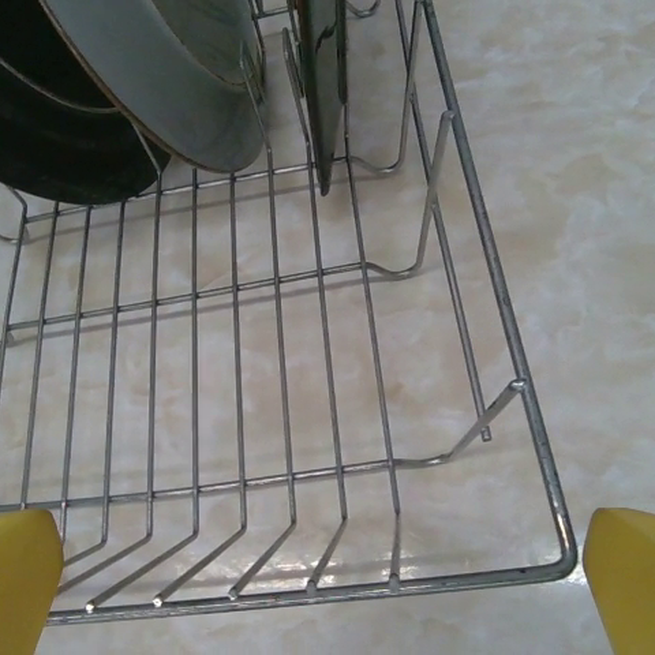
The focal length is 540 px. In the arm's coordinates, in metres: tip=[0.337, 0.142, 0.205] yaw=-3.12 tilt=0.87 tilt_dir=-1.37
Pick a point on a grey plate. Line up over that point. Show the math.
Grey plate: at (169, 71)
Where the gripper would land: (403, 549)
Error right in the image ~ -0.091 m
Error up in the image ~ 0.220 m
Image right, in the arm's axes = (cos(yaw), sin(yaw)) = (cos(-3.12), sin(-3.12)) = (-1.000, -0.022)
Image up, in the arm's axes = (-sin(yaw), cos(yaw)) = (0.022, -1.000)
Move = error right * image right + error up * image up = -0.091 * (-1.000, -0.022) + 0.220 * (0.022, -1.000) = (0.096, -0.218) m
New position = tip + move = (0.337, 0.142) + (0.096, -0.218) = (0.433, -0.076) m
Length of the move = sqrt(0.096**2 + (-0.218)**2) = 0.238 m
Lined up already (within 0.02 m)? 0.238 >= 0.02, so no
